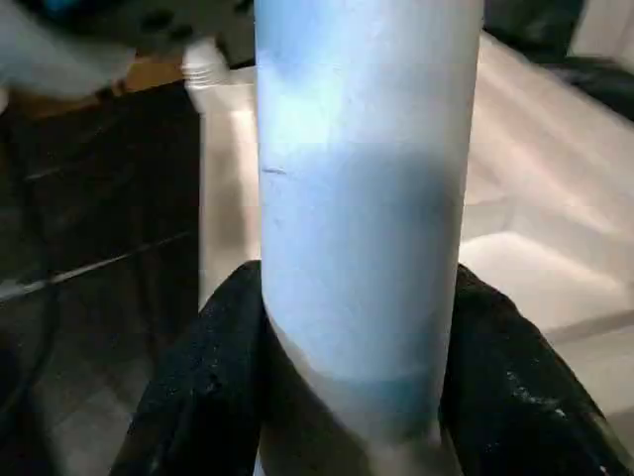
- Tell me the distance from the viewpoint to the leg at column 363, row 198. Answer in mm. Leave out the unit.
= 67
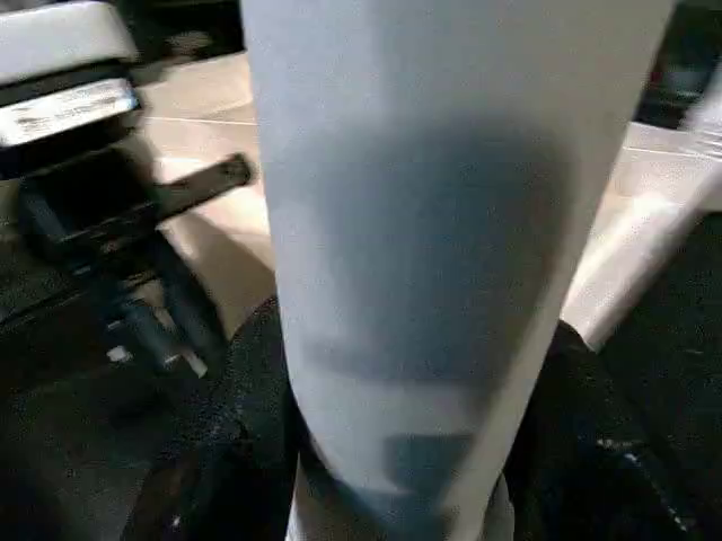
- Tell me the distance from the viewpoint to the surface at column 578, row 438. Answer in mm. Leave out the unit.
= 65
